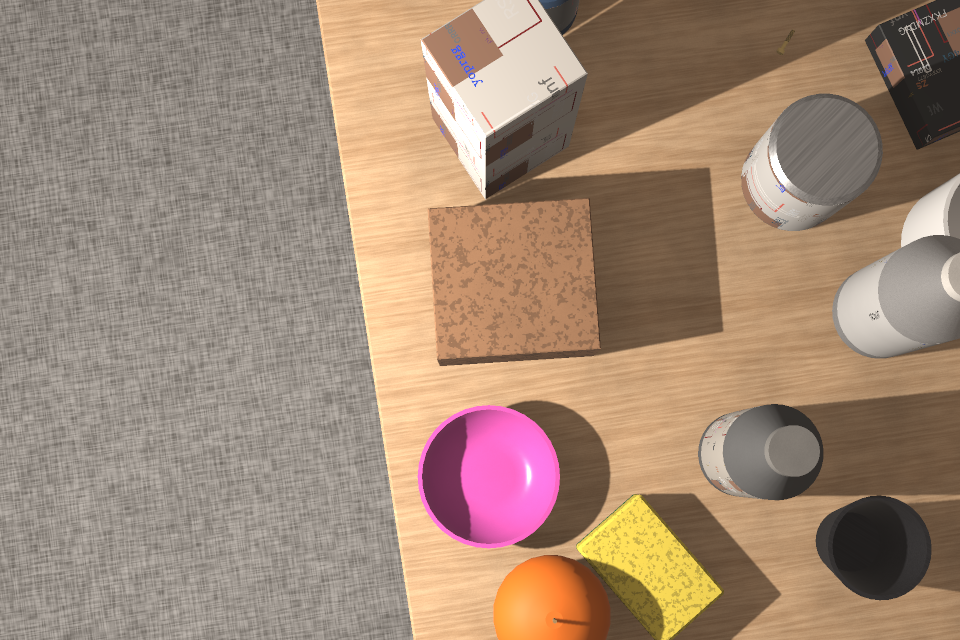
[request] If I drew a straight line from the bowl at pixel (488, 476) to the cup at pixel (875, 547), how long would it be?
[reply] 0.276 m
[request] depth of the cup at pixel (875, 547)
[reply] 1.009 m
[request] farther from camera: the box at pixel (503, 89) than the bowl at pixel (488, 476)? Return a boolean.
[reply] false
